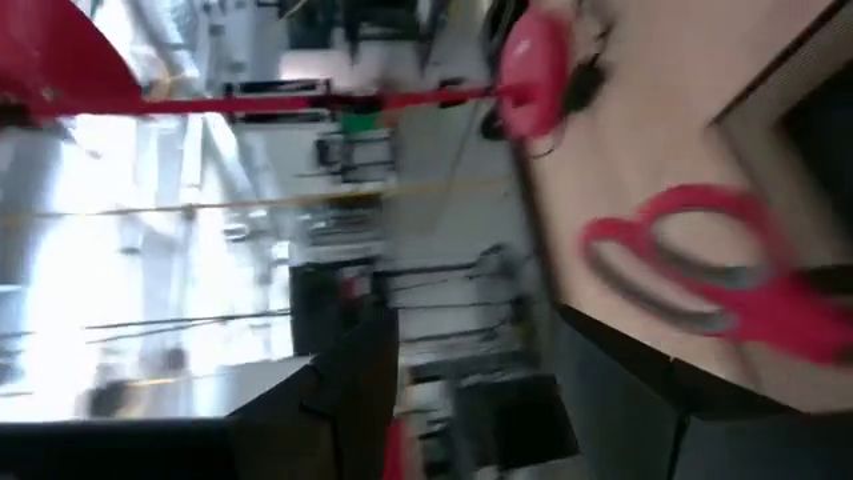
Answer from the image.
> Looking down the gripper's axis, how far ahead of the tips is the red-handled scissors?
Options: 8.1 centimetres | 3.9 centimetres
3.9 centimetres
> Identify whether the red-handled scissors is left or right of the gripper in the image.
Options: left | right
right
